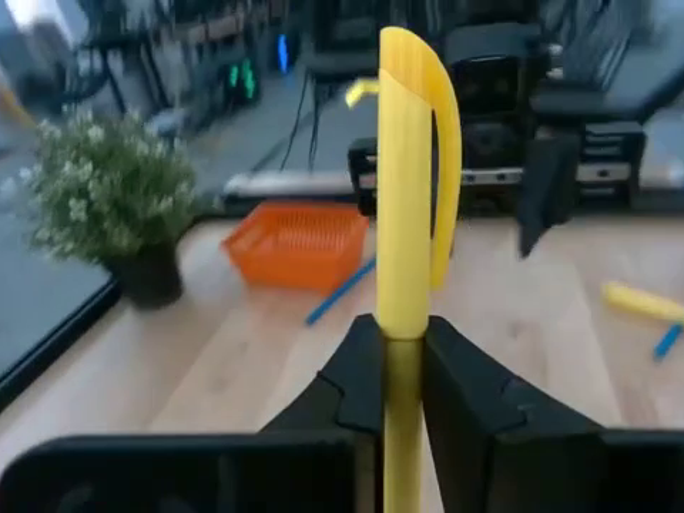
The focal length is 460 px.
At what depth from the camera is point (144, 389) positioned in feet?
1.44

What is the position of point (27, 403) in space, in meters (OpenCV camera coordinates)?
(-0.298, 0.140, 0.446)

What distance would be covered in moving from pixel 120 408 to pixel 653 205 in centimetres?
64.2

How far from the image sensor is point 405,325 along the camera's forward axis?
0.307ft

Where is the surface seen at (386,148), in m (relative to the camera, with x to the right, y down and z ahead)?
(0.009, -0.020, 0.087)

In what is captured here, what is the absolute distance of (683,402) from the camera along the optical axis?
33.7 cm

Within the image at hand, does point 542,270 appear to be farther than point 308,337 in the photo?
Yes

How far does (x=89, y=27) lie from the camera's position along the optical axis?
3810 mm

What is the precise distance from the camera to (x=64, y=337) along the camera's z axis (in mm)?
510

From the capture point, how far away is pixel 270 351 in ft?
1.51

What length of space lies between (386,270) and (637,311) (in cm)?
43.4

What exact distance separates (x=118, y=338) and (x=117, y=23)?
163.82 inches

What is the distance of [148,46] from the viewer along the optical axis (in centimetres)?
396.3

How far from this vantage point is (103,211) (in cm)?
43.6

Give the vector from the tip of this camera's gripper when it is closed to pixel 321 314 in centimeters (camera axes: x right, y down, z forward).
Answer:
(-3.6, 4.2, 38.8)

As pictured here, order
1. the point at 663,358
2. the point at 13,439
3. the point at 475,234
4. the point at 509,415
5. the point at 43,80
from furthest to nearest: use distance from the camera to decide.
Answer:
the point at 43,80, the point at 475,234, the point at 13,439, the point at 663,358, the point at 509,415

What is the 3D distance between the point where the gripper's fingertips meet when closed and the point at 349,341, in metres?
0.02

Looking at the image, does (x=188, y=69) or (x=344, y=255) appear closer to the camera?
(x=344, y=255)

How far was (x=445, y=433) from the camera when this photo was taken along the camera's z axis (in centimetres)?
7.7

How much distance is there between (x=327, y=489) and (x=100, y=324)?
58.1 centimetres

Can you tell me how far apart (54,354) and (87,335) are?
38 millimetres

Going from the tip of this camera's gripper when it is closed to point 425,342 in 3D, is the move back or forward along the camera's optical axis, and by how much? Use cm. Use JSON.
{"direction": "back", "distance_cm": 1.8}

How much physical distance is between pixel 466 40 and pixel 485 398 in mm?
290

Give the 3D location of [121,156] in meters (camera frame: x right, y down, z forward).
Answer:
(-0.210, -0.096, 0.449)

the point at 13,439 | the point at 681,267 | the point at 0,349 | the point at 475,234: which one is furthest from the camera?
the point at 0,349

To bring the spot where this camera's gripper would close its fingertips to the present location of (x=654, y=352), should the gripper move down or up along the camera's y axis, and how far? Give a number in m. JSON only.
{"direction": "down", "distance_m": 0.063}
